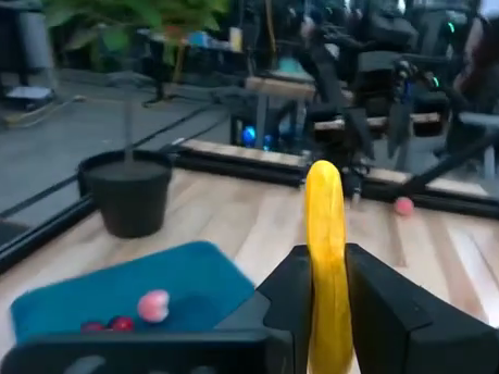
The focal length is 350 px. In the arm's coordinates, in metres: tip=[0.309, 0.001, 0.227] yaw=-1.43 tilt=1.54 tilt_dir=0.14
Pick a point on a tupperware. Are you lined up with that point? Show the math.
Tupperware: pixel (71, 299)
Spot straight below the gripper: (325, 260)
Error right in the image: about -0.192 m
Error up in the image: about 0.169 m (measured parallel to the ground, though from here the point appears below the landing spot)
Image right, in the arm's axes = (cos(yaw), sin(yaw)) = (cos(-1.43), sin(-1.43)) = (0.140, -0.990)
Image up, in the arm's axes = (-sin(yaw), cos(yaw)) = (0.990, 0.140)
Move = error right * image right + error up * image up = -0.192 * (0.140, -0.990) + 0.169 * (0.990, 0.140) = (0.140, 0.214) m
Goal = tip + move = (0.309, 0.001) + (0.140, 0.214) = (0.449, 0.215) m
Length of the move = sqrt(0.140^2 + 0.214^2) = 0.256 m
Lined up (within 0.02 m)? 0.256 >= 0.02, so no
